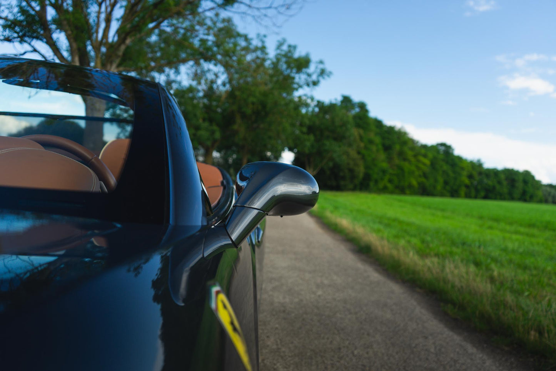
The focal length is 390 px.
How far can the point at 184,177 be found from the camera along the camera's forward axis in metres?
1.23

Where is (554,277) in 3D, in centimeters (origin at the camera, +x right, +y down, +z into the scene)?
(410, 137, 577)

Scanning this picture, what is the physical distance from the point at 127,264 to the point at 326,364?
2084 mm

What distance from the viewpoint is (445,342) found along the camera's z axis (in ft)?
10.2

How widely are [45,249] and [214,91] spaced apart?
2367cm

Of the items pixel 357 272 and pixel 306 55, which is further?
pixel 306 55

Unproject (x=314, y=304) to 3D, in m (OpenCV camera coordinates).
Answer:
(0.36, 1.17, 3.84)

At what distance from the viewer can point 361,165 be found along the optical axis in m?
62.9

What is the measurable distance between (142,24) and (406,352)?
933cm

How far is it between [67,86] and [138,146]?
1.87 feet

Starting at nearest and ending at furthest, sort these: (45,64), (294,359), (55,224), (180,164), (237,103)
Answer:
(55,224), (180,164), (45,64), (294,359), (237,103)

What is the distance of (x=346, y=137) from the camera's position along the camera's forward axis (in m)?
52.3

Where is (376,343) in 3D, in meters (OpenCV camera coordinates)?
(0.75, 1.20, 2.96)

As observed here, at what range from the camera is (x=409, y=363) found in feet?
8.75

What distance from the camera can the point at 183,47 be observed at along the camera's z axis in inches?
492

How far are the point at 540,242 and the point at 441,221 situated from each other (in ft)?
24.4

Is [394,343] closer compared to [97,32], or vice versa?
[394,343]

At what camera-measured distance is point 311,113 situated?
4591cm

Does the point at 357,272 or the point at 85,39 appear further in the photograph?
the point at 85,39

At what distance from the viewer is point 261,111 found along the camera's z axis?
2406 cm

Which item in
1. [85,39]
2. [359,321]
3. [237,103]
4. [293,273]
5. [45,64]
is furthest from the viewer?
[237,103]

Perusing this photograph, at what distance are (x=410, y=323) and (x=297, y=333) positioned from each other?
3.67ft

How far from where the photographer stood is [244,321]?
125 cm
